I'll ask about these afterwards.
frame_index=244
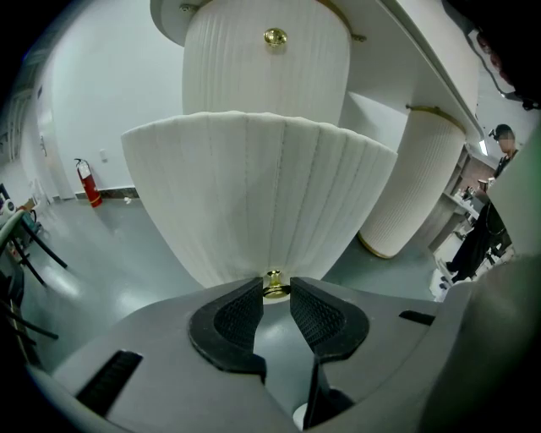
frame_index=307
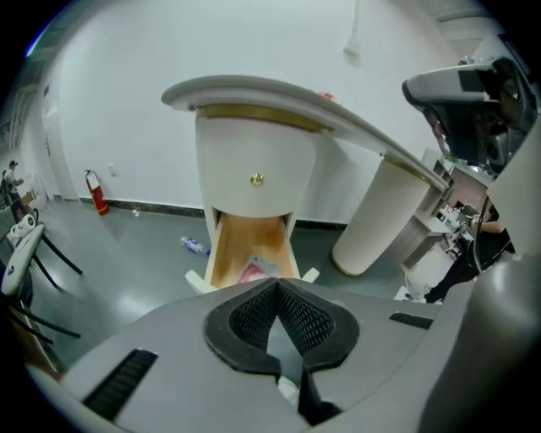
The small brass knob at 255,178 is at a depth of 250 mm.
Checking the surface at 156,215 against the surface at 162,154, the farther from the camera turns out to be the surface at 156,215.
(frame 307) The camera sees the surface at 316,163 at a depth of 754 mm.
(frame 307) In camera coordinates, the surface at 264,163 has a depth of 236 mm.
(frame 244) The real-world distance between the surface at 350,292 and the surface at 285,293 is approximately 59 mm.
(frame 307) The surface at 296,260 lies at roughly 800 mm from the camera.
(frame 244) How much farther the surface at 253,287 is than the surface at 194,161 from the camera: 26 mm.
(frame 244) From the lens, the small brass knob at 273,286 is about 106 mm away.
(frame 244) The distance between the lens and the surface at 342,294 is 69 mm.
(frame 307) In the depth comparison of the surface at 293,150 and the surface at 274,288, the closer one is the surface at 274,288.
